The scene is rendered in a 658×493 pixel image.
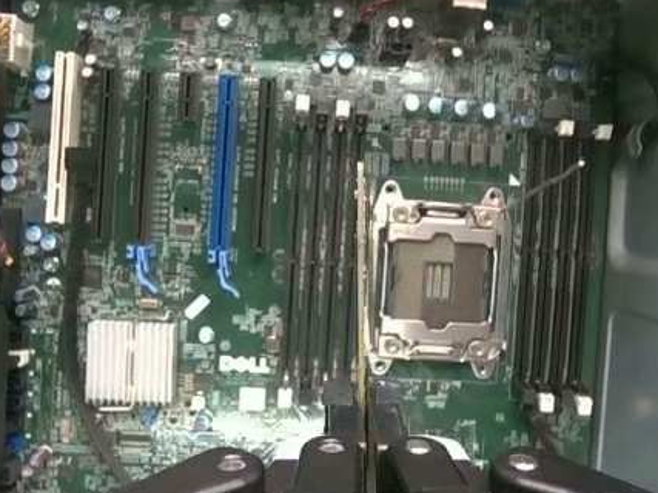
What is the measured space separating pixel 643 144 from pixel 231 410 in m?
0.254

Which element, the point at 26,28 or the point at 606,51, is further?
the point at 606,51

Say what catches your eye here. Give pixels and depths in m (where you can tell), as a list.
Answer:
- processor socket [436,279]: 0.325 m
- ram [361,301]
- motherboard [184,208]: 0.319 m

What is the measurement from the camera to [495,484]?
10.1 centimetres

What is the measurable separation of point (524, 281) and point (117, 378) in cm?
21.9

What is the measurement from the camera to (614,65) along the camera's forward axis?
1.062 ft

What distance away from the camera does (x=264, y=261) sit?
0.323 m

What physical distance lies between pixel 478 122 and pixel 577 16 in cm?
8.1

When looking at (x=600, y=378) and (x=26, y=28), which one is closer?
(x=26, y=28)

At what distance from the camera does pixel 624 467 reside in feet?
1.005

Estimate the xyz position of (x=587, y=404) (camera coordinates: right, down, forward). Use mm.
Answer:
(134, 82, 316)

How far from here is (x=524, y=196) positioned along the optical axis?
1.067ft

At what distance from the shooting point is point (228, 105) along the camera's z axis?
30.8cm

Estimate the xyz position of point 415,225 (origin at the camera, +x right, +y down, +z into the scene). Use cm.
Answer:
(4.5, -1.1, 32.0)

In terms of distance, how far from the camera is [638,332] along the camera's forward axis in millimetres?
299

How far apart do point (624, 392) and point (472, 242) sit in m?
0.107

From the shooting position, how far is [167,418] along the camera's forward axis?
1.069ft
